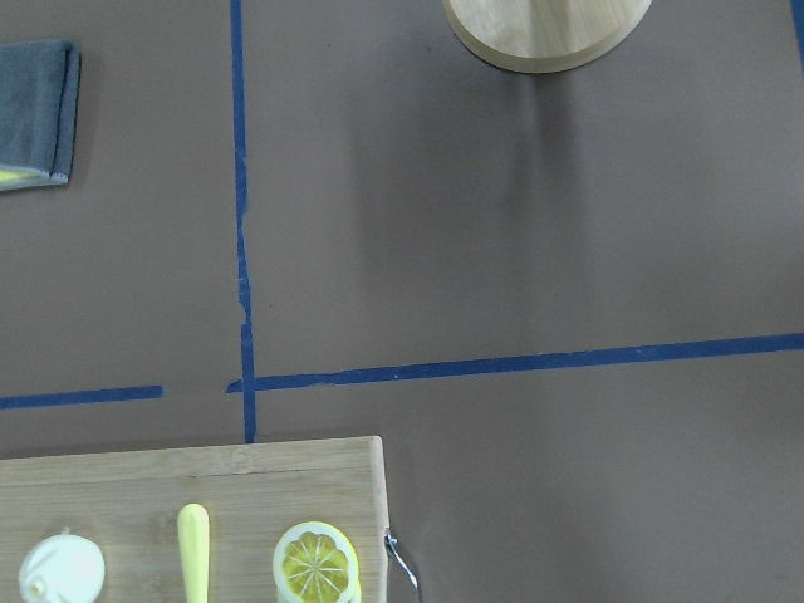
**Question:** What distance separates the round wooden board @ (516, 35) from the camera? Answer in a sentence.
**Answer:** Its depth is about 16.1 inches.

